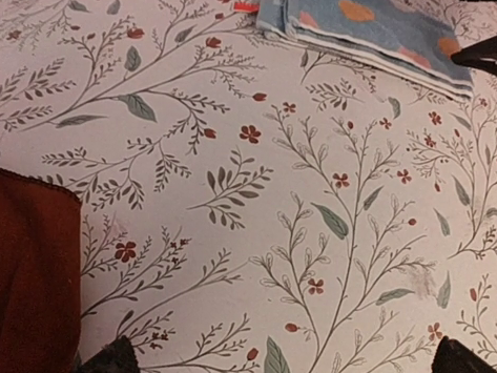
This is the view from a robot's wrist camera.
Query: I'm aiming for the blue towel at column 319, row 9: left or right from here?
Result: Right.
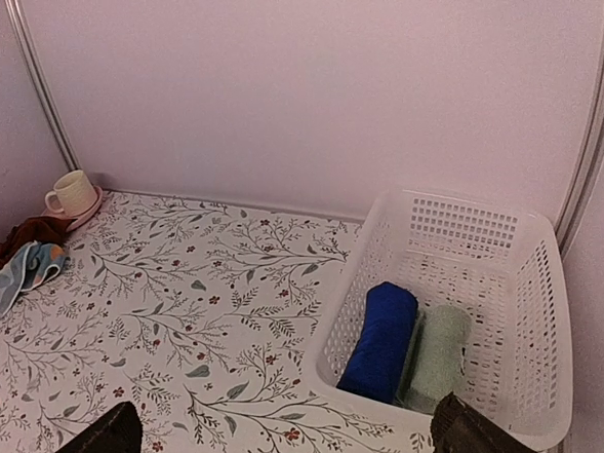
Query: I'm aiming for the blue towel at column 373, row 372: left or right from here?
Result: Right.
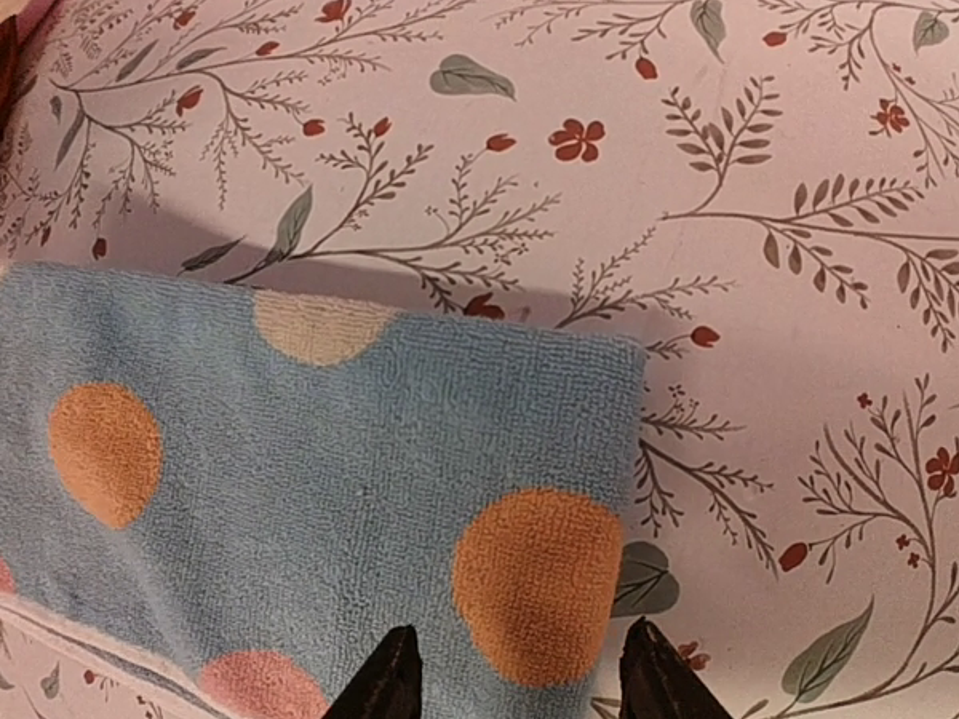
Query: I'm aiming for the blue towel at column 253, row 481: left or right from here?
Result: Left.
